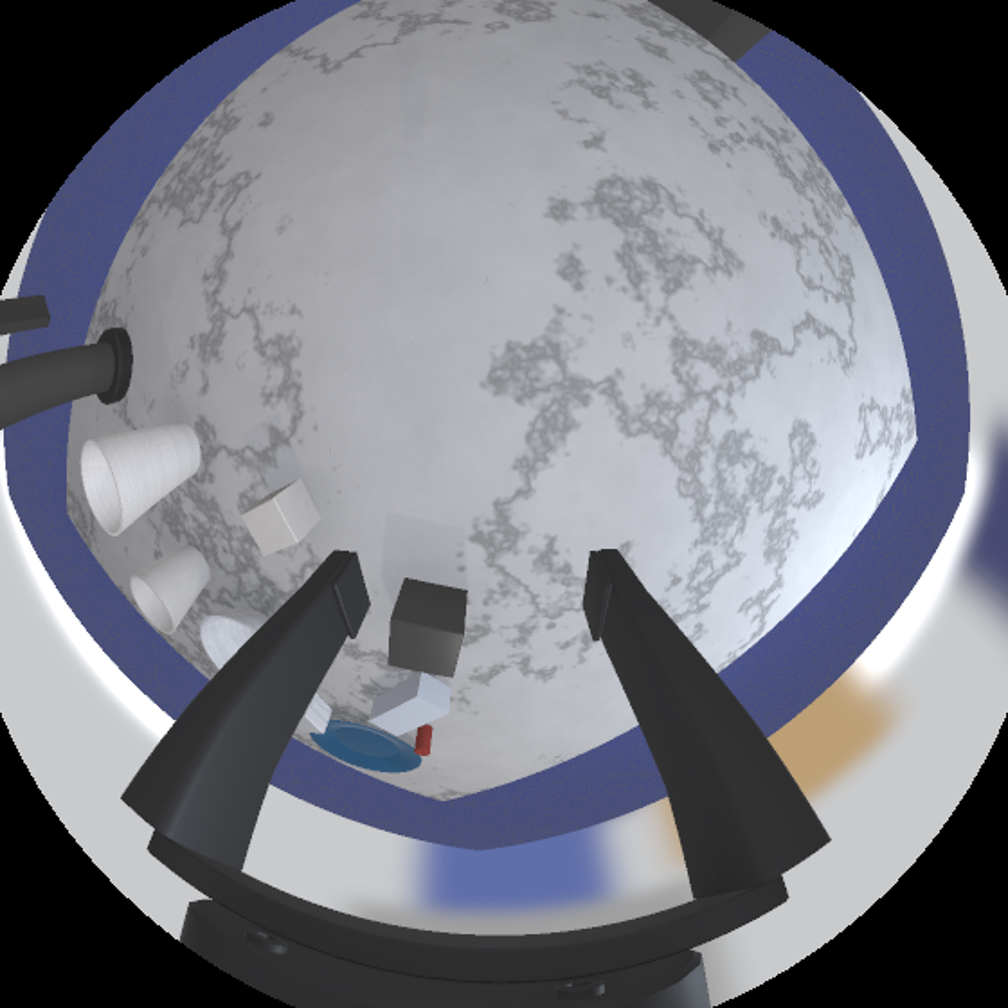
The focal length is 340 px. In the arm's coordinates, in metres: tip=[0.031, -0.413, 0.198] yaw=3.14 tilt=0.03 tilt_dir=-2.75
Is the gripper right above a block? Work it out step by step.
Block: at (427, 627)
Where the gripper would land: (481, 456)
Offset right in the picture: about -0.045 m
Offset up in the picture: about -0.115 m
Picture right, in the arm's axes = (cos(yaw), sin(yaw)) = (cos(3.14), sin(3.14)) = (-1.000, 0.002)
Picture up, in the arm's axes = (-sin(yaw), cos(yaw)) = (-0.002, -1.000)
Move = offset right * picture right + offset up * picture up = -0.045 * (-1.000, 0.002) + (-0.115) * (-0.002, -1.000) = (0.045, 0.115) m
New position = tip + move = (0.031, -0.413) + (0.045, 0.115) = (0.076, -0.298) m
Length of the move = sqrt(0.045^2 + 0.115^2) = 0.123 m
Lined up (within 0.02 m)? 0.123 >= 0.02, so no
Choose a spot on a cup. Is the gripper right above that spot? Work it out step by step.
Cup: at (139, 470)
Where the gripper would land: (481, 456)
Offset right in the picture: about -0.267 m
Offset up in the picture: about 0.033 m (measured in the arm's xy plane; from this camera angle, the point appears below the landing spot)
Picture right, in the arm's axes = (cos(yaw), sin(yaw)) = (cos(3.14), sin(3.14)) = (-1.000, 0.002)
Picture up, in the arm's axes = (-sin(yaw), cos(yaw)) = (-0.002, -1.000)
Move = offset right * picture right + offset up * picture up = -0.267 * (-1.000, 0.002) + 0.033 * (-0.002, -1.000) = (0.267, -0.034) m
New position = tip + move = (0.031, -0.413) + (0.267, -0.034) = (0.298, -0.447) m
Length of the move = sqrt(0.267^2 + (-0.034)^2) = 0.269 m
Lined up (within 0.02 m)? 0.269 >= 0.02, so no
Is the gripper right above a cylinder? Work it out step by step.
Cylinder: at (423, 740)
Where the gripper would land: (481, 456)
Offset right in the picture: about -0.092 m
Offset up in the picture: about -0.362 m
Picture right, in the arm's axes = (cos(yaw), sin(yaw)) = (cos(3.14), sin(3.14)) = (-1.000, 0.002)
Picture up, in the arm's axes = (-sin(yaw), cos(yaw)) = (-0.002, -1.000)
Move = offset right * picture right + offset up * picture up = -0.092 * (-1.000, 0.002) + (-0.362) * (-0.002, -1.000) = (0.093, 0.362) m
New position = tip + move = (0.031, -0.413) + (0.093, 0.362) = (0.124, -0.051) m
Length of the move = sqrt(0.093^2 + 0.362^2) = 0.374 m
Lined up (within 0.02 m)? 0.374 >= 0.02, so no
